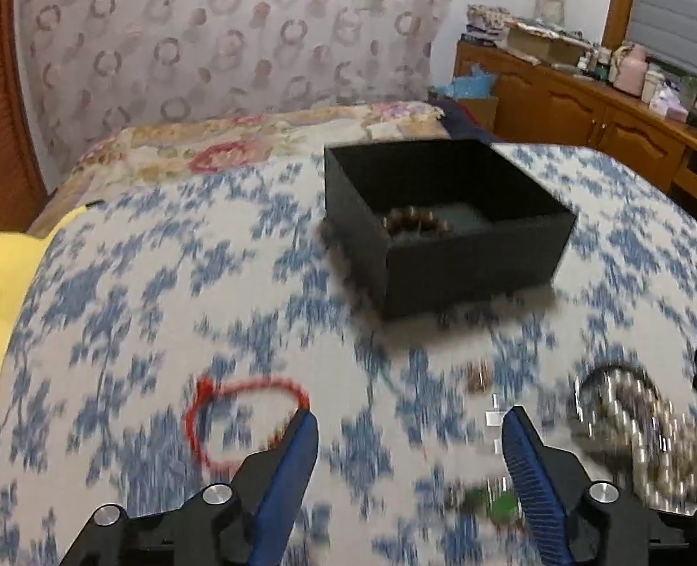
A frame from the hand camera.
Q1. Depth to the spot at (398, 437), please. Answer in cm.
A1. 17.2 cm, roughly.

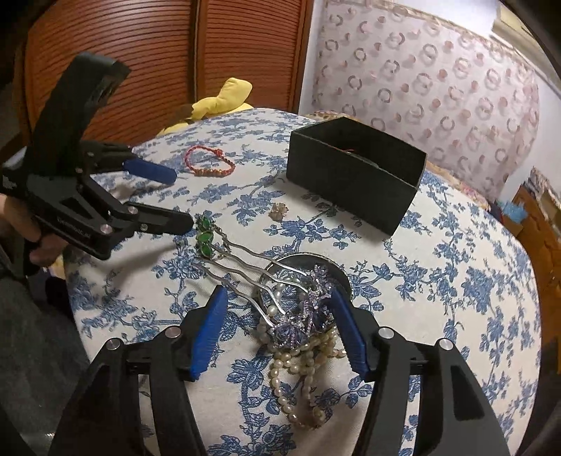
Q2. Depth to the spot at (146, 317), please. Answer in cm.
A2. 11.7 cm, roughly.

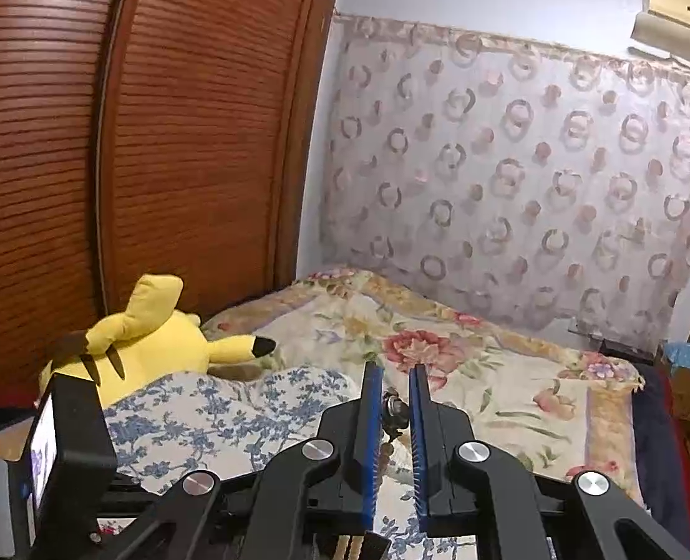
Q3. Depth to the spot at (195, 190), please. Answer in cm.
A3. 106.0 cm, roughly.

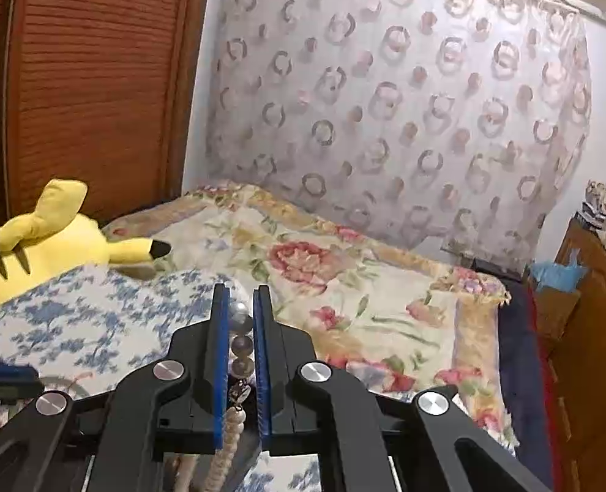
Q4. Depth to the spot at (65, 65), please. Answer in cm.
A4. 79.3 cm, roughly.

